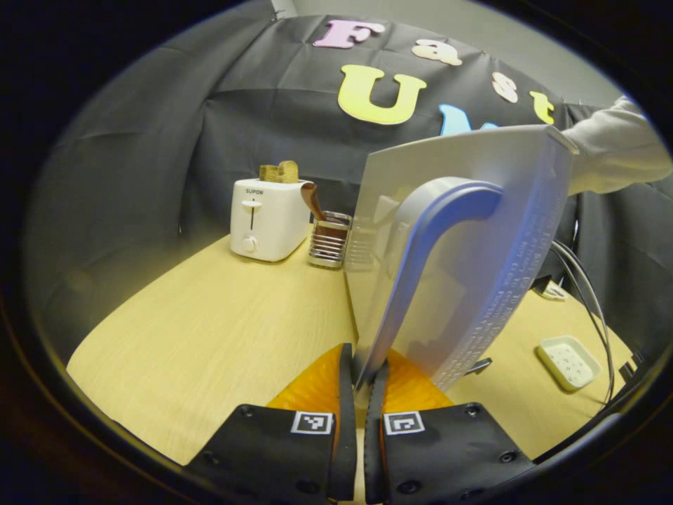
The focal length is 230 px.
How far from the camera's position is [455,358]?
0.09 m

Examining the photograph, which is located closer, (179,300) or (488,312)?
(488,312)

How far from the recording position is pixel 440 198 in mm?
70

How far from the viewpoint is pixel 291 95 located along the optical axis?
647 millimetres

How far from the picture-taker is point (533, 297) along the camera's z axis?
1.541ft

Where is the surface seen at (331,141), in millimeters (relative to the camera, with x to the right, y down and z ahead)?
(-27, -475, 751)

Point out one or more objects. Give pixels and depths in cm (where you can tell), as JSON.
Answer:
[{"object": "small white tray", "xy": [566, 361]}, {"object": "white toaster", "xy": [266, 217], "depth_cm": 41.1}, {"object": "metal utensil holder", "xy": [329, 238], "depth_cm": 46.3}, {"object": "wooden table", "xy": [212, 330], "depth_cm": 23.9}, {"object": "white microwave door", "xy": [514, 204], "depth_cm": 6.3}]

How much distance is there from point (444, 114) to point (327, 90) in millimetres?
496

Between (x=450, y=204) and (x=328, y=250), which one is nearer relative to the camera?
(x=450, y=204)

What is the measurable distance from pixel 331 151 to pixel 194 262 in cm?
64.5

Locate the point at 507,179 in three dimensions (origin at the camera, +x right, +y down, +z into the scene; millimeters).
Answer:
(66, -34, 65)

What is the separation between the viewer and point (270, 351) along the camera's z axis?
0.23 metres

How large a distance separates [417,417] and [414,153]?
185 mm

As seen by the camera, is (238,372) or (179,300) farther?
(179,300)

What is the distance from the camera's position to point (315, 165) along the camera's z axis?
0.78 m

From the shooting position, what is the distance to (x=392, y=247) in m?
0.08

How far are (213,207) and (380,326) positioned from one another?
89.4 cm

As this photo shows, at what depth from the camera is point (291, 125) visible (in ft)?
2.31
